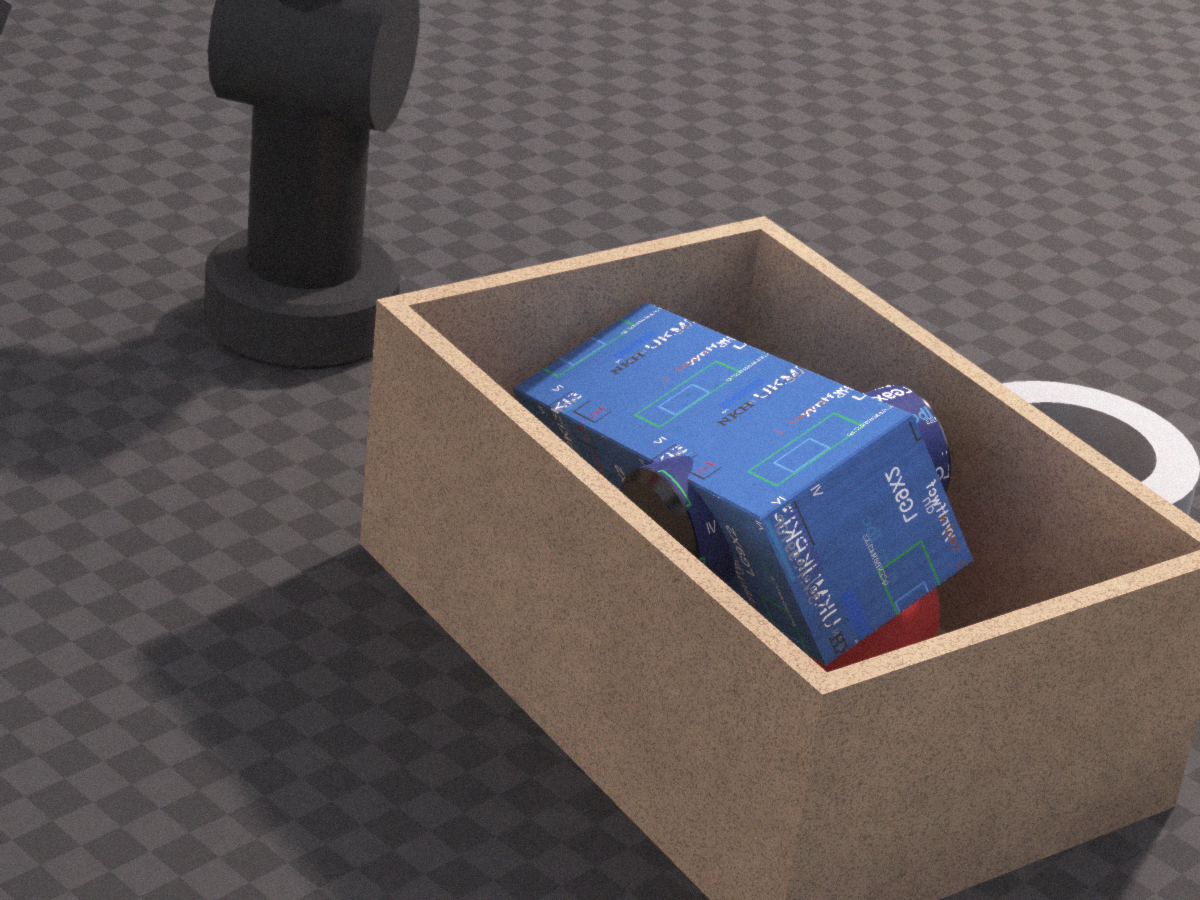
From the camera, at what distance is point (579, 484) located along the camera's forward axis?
1017mm

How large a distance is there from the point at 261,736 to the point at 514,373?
0.673 feet

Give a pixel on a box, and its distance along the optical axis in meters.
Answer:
[766, 469], 1.021 meters

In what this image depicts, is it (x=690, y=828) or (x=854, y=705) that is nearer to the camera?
(x=854, y=705)

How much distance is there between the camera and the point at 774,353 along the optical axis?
4.017 feet

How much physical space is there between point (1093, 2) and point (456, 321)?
0.83m

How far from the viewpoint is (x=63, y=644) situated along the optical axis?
1.10 metres

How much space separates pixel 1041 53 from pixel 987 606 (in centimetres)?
69.5

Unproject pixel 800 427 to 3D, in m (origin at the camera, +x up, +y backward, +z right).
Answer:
(0.009, -1.038, 0.076)

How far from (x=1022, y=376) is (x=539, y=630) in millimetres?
401

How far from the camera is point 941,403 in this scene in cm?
113.3

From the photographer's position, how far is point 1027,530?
110.5 centimetres

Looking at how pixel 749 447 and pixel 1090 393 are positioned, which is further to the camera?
pixel 1090 393

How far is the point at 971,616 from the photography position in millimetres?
1148

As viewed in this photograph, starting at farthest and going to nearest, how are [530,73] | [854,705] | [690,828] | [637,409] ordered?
1. [530,73]
2. [637,409]
3. [690,828]
4. [854,705]

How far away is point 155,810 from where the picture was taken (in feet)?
3.33

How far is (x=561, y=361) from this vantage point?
3.853 feet

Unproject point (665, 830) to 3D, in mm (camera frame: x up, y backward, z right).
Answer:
(-142, -1020, 24)
